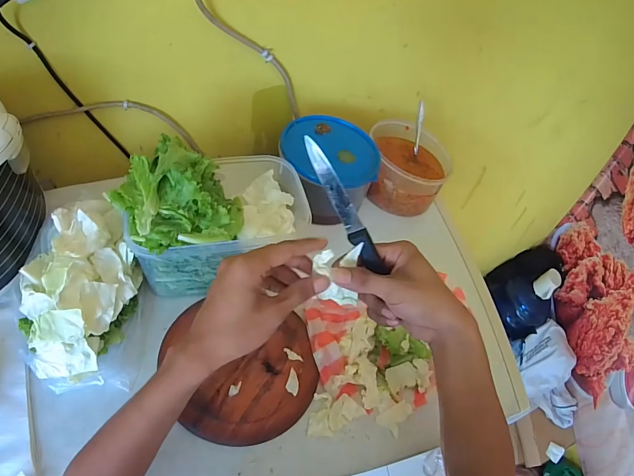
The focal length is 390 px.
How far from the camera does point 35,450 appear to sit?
0.311 m

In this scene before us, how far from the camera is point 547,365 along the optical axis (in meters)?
1.271

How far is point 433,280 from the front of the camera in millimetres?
344

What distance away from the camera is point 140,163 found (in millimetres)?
386

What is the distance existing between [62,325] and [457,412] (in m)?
0.416

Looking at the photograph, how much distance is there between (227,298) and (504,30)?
89.6 centimetres

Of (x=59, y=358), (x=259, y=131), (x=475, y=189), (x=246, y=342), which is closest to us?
(x=246, y=342)

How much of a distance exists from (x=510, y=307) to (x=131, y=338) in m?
1.404

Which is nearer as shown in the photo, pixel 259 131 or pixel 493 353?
pixel 493 353

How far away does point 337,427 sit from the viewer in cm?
41.6

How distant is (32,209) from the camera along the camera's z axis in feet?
1.355

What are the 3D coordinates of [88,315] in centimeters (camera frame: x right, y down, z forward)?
(-24.5, 8.2, 35.6)

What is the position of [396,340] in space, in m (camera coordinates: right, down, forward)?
(0.104, 0.127, 0.472)

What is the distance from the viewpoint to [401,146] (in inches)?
26.46

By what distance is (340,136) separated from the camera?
57.9cm

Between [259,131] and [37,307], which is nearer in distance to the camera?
[37,307]

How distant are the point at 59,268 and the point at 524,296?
1.509m

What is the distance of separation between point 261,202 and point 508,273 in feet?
4.153

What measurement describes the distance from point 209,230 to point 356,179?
244mm

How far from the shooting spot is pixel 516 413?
0.474 meters

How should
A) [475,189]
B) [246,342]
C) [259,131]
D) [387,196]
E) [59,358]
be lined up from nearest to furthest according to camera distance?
[246,342] → [59,358] → [387,196] → [259,131] → [475,189]

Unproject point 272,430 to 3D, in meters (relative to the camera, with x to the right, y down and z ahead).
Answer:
(-0.044, 0.215, 0.392)
